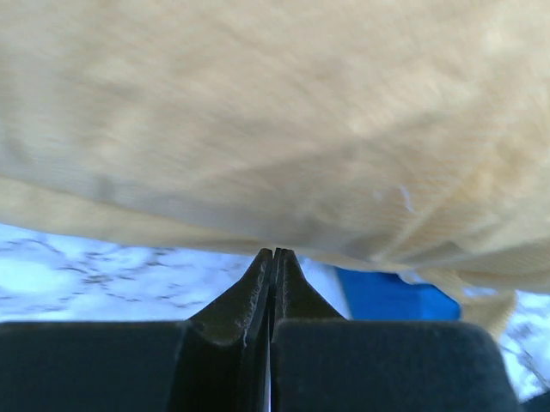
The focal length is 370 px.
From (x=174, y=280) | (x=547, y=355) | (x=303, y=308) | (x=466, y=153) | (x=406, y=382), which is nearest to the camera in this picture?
(x=406, y=382)

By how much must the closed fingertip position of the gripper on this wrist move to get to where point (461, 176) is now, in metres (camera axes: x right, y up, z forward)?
(0.079, 0.033, 0.006)

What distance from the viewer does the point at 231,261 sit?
0.835 feet

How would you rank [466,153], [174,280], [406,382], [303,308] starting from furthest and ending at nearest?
[174,280] → [466,153] → [303,308] → [406,382]

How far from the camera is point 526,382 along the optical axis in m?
0.333

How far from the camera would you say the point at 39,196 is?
205 mm

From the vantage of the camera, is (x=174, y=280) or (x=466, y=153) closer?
(x=466, y=153)

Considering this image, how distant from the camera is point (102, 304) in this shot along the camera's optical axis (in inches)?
9.01

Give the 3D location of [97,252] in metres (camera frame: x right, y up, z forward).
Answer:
(-0.107, -0.028, 0.230)

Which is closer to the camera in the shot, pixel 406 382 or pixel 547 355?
pixel 406 382

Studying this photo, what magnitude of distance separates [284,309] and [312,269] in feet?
0.622

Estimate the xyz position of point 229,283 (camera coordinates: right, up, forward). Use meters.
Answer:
(-0.030, -0.053, 0.253)

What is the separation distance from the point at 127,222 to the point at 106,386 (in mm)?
200

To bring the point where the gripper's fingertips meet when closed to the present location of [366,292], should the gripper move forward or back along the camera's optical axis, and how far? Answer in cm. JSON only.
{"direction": "forward", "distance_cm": 11.1}

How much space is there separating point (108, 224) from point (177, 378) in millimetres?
204

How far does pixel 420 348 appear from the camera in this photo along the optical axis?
3.1 cm

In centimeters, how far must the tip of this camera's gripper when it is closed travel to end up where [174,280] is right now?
11.8

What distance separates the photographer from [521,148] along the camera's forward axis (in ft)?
0.493

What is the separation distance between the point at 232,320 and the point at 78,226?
0.170 m

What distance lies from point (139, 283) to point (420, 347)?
0.229 meters

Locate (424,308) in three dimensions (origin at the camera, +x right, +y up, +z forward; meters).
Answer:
(0.096, -0.066, 0.231)

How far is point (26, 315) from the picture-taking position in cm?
21.6

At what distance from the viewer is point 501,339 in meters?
0.326

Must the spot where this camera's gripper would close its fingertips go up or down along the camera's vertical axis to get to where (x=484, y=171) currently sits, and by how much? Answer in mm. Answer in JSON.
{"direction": "up", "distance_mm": 35}

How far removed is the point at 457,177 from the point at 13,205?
8.80 inches

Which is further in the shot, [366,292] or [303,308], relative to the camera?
[366,292]

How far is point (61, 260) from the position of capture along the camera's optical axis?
0.733ft
